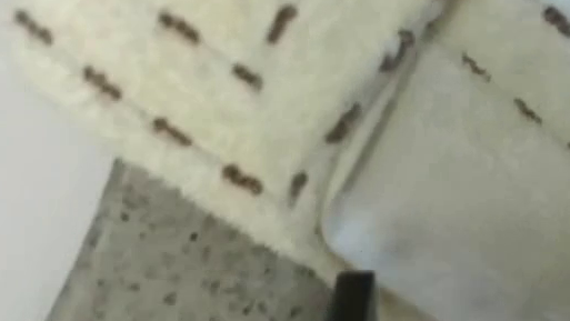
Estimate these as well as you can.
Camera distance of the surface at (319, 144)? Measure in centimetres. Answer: roughly 17.1 cm
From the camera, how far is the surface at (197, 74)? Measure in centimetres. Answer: roughly 19.0 cm
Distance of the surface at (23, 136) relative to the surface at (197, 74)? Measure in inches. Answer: roughly 2.0 in
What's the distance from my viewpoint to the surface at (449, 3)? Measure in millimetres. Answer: roughly 186 mm
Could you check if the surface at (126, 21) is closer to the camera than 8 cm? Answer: no
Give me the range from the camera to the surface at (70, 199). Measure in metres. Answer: roughly 0.218 m
